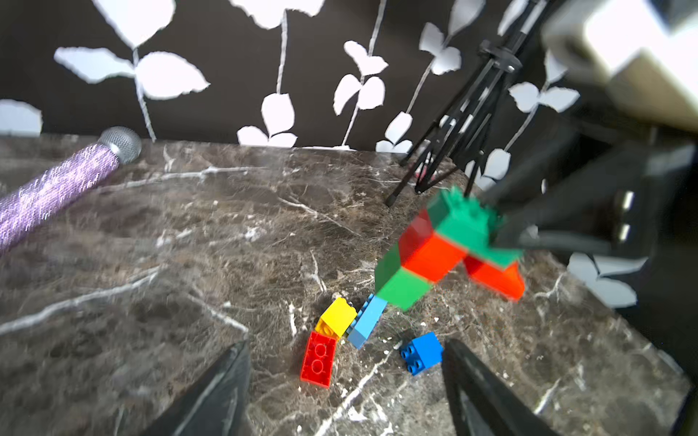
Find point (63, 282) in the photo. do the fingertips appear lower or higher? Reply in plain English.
In the photo, the fingertips appear lower than point (63, 282).

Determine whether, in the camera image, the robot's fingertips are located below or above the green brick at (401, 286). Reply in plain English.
In the camera image, the robot's fingertips are below the green brick at (401, 286).

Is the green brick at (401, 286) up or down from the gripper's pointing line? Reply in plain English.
In gripper coordinates, pointing straight at the green brick at (401, 286) requires the gripper to move down.

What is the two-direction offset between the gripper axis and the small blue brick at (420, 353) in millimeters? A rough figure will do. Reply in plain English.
For the TCP to aim directly at the small blue brick at (420, 353), the required in-plane correction is 95 mm right and 193 mm down.

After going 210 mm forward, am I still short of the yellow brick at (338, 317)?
no

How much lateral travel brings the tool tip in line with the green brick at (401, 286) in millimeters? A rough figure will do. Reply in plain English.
The TCP must translate sideways to align with the green brick at (401, 286), by 46 mm right.

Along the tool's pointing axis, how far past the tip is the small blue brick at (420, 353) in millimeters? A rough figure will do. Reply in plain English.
Looking down the gripper's axis, the fingertips are behind the small blue brick at (420, 353) by 132 mm.

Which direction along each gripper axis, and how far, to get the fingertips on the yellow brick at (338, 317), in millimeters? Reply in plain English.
The TCP reaches the yellow brick at (338, 317) after a tool-frame translation of 6 mm left, 156 mm down and 151 mm forward.

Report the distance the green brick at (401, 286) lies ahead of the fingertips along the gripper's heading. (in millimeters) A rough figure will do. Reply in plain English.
Depth-wise, along the approach, the green brick at (401, 286) lies in front of the fingers by 86 mm.

